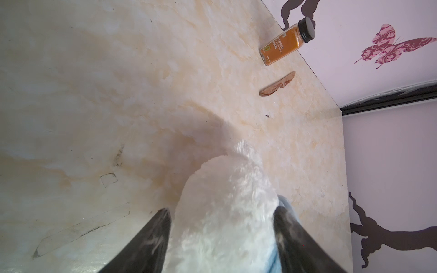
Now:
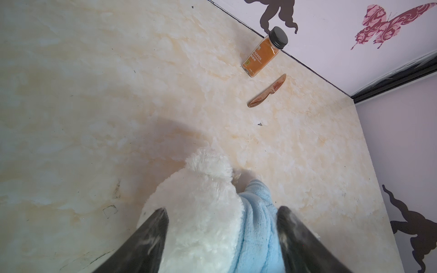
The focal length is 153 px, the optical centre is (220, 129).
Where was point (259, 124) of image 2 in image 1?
[267, 115]
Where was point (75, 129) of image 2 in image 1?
[73, 72]
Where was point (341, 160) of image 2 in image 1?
[325, 165]
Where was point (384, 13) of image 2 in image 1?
[393, 35]
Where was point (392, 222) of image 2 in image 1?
[351, 224]
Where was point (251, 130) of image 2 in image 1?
[259, 120]
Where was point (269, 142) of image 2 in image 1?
[272, 136]
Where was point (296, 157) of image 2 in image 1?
[292, 154]
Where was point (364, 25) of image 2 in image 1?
[373, 42]
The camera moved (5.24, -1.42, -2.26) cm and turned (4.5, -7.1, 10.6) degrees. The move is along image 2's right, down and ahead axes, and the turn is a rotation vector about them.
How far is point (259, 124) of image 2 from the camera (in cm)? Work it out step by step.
In image 1: (267, 115)
Lens distortion: small
With the camera's turn undone = (267, 115) rotated by (-4.5, 7.1, -10.6) degrees = (286, 116)
Shift in x = 286 - 259 = 27 px
Pixels from centre = 286 - 220 = 66 px
Depth = (focal length × move right - pixels from centre × move ahead) / shift = (153 × 5.24 - 66 × (-2.26)) / 27 = (801.72 - (-149.16)) / 27 = 950.88 / 27 = 35.2 cm
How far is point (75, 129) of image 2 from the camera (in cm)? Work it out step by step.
In image 1: (73, 72)
Lens distortion: small
With the camera's turn undone = (73, 72) rotated by (-4.5, 7.1, -10.6) degrees = (102, 113)
Shift in x = 102 - 75 = 27 px
Pixels from centre = 102 - 220 = -118 px
Depth = (focal length × move right - pixels from centre × move ahead) / shift = (153 × 5.24 - (-118) × (-2.26)) / 27 = (801.72 - 266.68) / 27 = 535.04 / 27 = 19.8 cm
